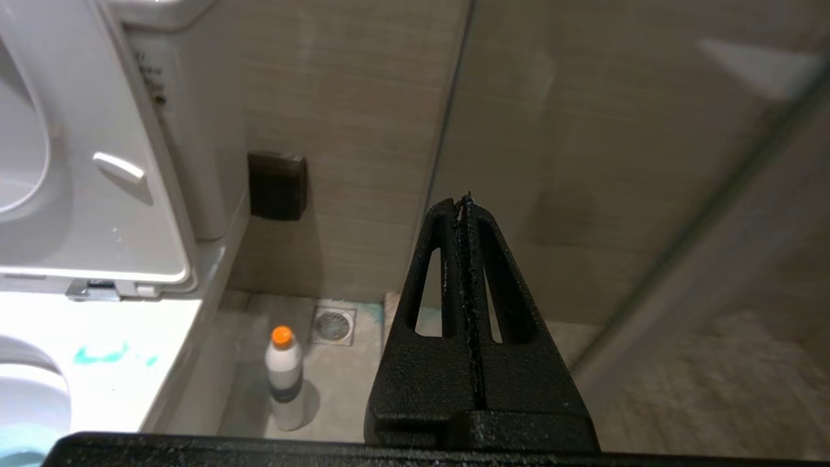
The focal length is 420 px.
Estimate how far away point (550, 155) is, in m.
0.748
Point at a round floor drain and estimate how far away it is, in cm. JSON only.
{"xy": [332, 323], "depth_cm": 102.7}
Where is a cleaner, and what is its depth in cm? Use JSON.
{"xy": [283, 354], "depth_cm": 66.5}
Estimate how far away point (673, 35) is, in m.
0.610
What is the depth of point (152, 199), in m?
0.406
